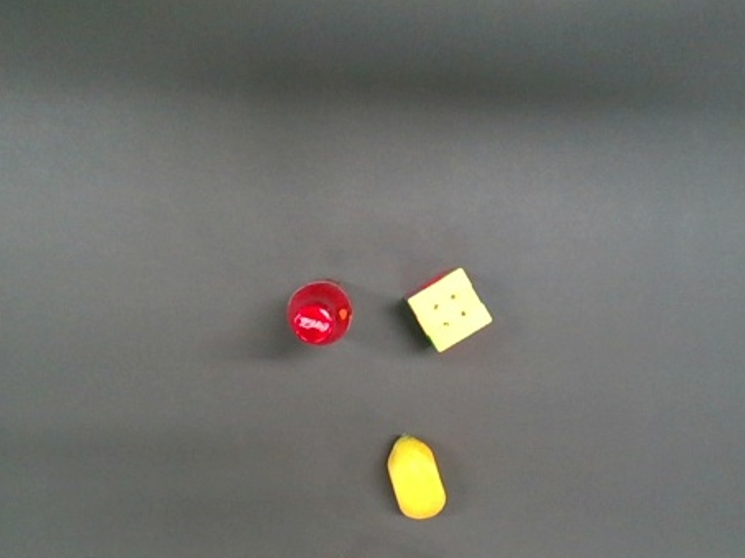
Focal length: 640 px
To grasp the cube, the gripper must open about 57 mm.
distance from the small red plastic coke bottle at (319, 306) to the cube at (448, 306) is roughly 158 mm
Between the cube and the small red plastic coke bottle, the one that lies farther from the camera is the cube.
